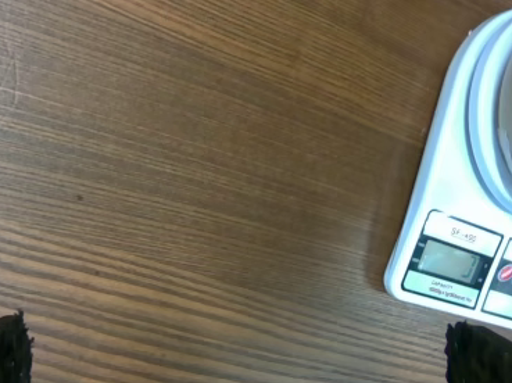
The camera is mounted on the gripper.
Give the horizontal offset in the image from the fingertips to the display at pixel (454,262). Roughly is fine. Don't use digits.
right by thirteen centimetres
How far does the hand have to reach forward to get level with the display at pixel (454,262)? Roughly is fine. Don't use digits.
seventeen centimetres
